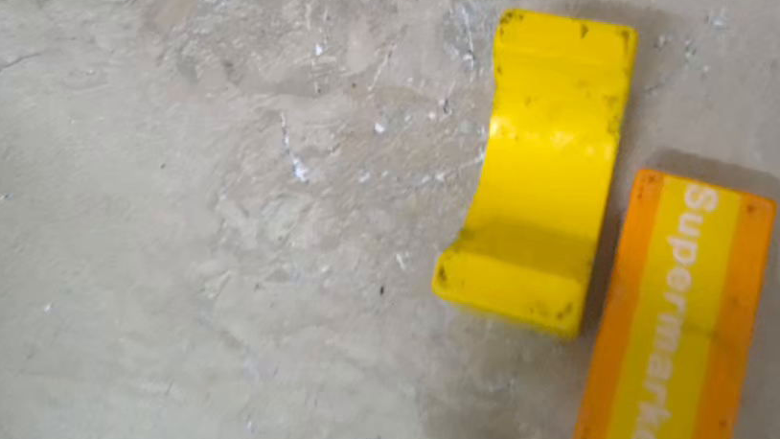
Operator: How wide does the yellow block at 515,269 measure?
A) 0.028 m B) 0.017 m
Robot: A) 0.028 m
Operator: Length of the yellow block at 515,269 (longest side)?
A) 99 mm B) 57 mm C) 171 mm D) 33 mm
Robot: B) 57 mm
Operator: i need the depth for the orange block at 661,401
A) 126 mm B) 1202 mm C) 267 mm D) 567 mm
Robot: A) 126 mm
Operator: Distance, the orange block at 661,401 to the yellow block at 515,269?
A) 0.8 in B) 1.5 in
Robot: B) 1.5 in
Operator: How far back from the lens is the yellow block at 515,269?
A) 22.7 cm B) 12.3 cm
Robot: B) 12.3 cm
